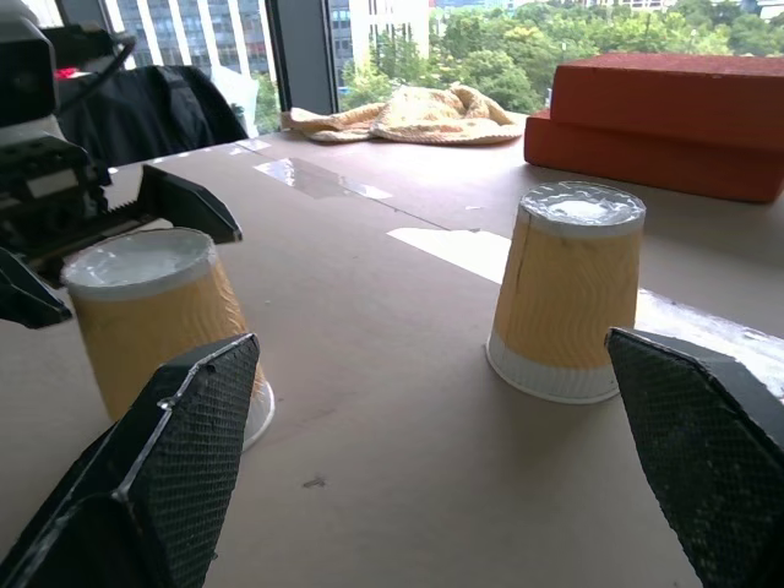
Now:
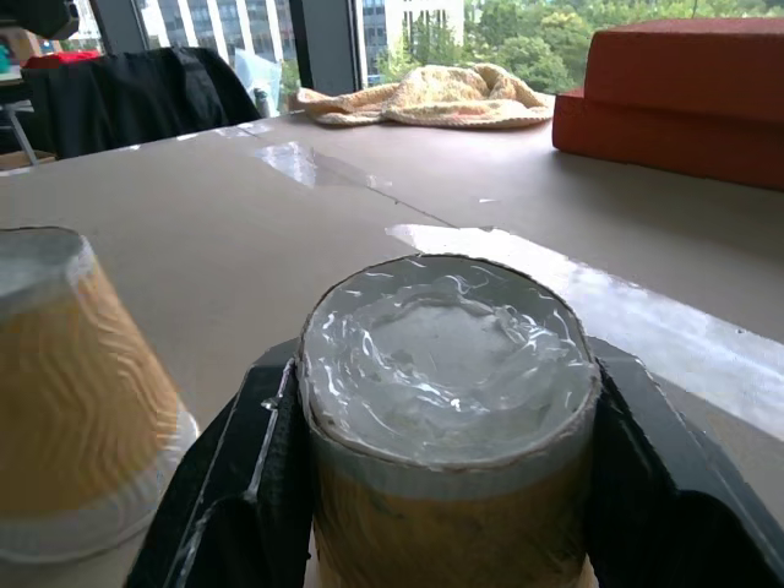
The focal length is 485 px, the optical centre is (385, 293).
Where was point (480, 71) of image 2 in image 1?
[457, 93]
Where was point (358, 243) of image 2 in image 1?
[369, 245]
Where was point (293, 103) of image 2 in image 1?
[287, 121]
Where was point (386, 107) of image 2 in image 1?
[374, 125]
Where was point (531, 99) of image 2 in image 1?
[503, 118]
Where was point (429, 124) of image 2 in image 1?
[414, 141]
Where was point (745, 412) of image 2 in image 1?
hidden
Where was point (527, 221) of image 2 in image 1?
[507, 224]
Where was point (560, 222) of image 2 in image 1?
hidden
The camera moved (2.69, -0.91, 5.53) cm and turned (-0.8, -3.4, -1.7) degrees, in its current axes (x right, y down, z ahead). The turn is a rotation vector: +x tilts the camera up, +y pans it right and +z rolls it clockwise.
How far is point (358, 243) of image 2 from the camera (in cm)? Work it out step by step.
Same point in image 1: (369, 245)
Lens distortion: small
Without the rotation = (369, 245) rotated by (0.8, 3.4, 1.7) degrees = (399, 238)
Parallax in x = 399 - 358 = 41 px
Pixels from centre = 399 - 385 = 14 px
Depth = (focal length * move right - pixels from centre * move ahead) / parallax = (485 * 2.69 - 14 * 5.53) / 41 = (1304.65 - 77.42) / 41 = 1227.23 / 41 = 29.9 cm
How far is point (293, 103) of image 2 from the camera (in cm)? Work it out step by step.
Same point in image 1: (287, 121)
Lens distortion: small
Without the rotation = (287, 121) rotated by (0.8, 3.4, 1.7) degrees = (321, 113)
Parallax in x = 321 - 293 = 28 px
Pixels from centre = 321 - 385 = -64 px
Depth = (focal length * move right - pixels from centre * move ahead) / parallax = (485 * 2.69 - (-64) * 5.53) / 28 = (1304.65 - (-353.92)) / 28 = 1658.57 / 28 = 59.2 cm
